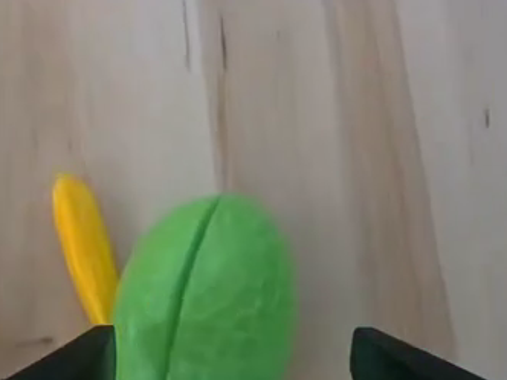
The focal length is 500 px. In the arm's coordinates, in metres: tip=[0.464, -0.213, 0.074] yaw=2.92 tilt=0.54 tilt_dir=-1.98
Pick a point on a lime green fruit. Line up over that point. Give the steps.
Lime green fruit: pixel (205, 321)
Where the gripper would land: (229, 347)
Gap right in the image ≈ -0.007 m
Gap up in the image ≈ 0.007 m
Image right, in the arm's axes = (cos(yaw), sin(yaw)) = (cos(2.92), sin(2.92)) = (-0.976, 0.220)
Image up, in the arm's axes = (-sin(yaw), cos(yaw)) = (-0.220, -0.976)
Move = gap right × image right + gap up × image up = -0.007 × (-0.976, 0.220) + 0.007 × (-0.220, -0.976) = (0.005, -0.008) m
Target = tip + move = (0.464, -0.213) + (0.005, -0.008) = (0.469, -0.221) m
Length of the move = √(0.005² + (-0.008)²) = 0.009 m
Lined up already (within 0.02 m)? 0.009 < 0.02, so yes
